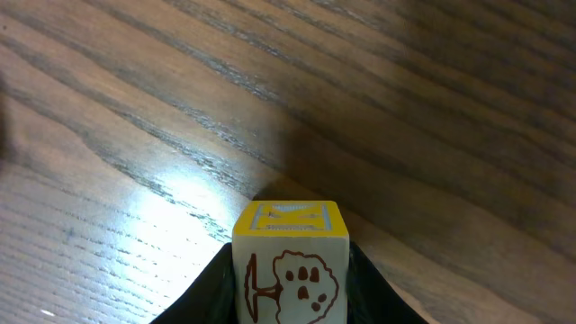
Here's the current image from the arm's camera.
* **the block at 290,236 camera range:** 0.075 m
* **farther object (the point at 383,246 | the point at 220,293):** The point at 383,246
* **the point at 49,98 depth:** 0.099 m
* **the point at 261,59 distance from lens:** 0.096 m
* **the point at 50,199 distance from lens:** 0.105 m
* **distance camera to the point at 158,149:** 0.102 m
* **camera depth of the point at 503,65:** 0.096 m
